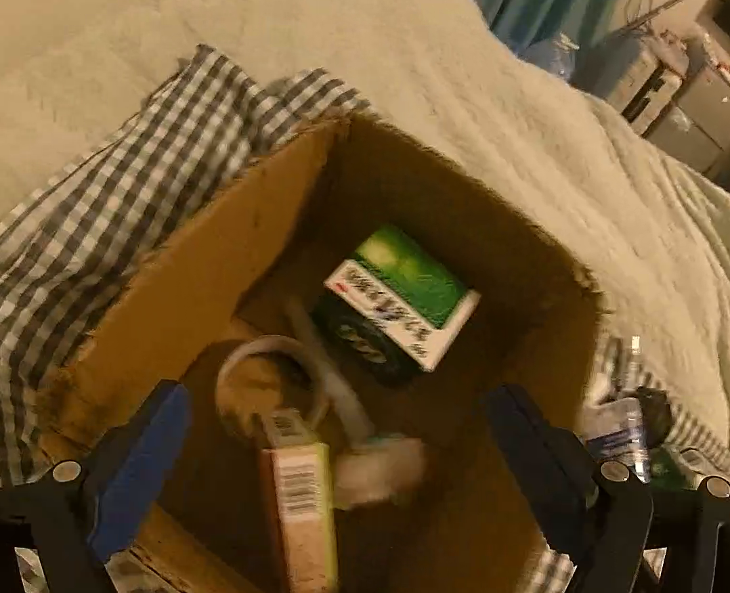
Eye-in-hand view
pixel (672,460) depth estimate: 1.1 feet.
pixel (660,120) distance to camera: 5.0 feet.
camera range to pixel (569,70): 4.9 feet.
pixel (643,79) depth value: 4.6 feet.
